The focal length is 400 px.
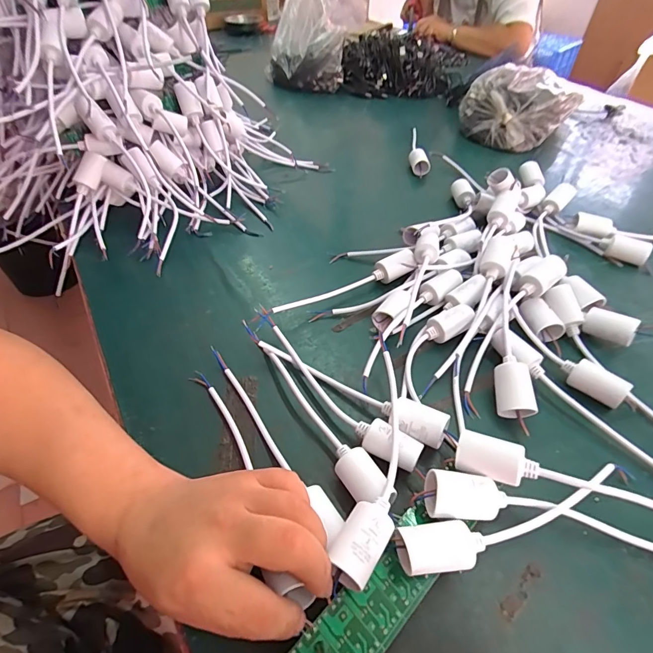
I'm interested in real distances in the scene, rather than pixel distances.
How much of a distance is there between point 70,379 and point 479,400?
0.343m

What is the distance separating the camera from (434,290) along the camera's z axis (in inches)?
17.20

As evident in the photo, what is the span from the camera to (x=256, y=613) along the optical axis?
0.196 m

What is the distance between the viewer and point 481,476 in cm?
27.8

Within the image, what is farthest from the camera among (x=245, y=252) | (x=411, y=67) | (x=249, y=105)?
(x=411, y=67)

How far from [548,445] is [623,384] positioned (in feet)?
0.285

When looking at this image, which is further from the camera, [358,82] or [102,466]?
[358,82]

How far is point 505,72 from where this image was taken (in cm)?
72.5

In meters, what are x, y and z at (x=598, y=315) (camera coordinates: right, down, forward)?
(0.280, -0.011, 0.409)

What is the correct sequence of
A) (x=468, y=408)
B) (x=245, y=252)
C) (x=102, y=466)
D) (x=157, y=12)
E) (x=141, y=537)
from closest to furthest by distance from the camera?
(x=141, y=537)
(x=102, y=466)
(x=468, y=408)
(x=245, y=252)
(x=157, y=12)

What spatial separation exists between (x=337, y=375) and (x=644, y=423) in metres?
0.273

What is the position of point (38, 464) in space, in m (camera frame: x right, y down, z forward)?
(-0.188, 0.090, 0.258)

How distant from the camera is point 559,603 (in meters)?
0.259

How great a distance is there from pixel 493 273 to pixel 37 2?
2.028 feet

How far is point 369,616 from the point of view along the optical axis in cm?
23.9

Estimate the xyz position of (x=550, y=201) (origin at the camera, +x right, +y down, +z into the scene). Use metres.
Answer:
(0.321, -0.179, 0.568)

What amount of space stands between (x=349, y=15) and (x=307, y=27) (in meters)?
0.165

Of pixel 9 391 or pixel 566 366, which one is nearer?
pixel 9 391

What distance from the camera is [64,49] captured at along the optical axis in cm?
46.8

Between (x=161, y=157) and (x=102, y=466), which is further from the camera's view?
(x=161, y=157)

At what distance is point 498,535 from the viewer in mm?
259

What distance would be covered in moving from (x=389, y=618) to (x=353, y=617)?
2.2 centimetres

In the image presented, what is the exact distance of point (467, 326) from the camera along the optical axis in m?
0.399
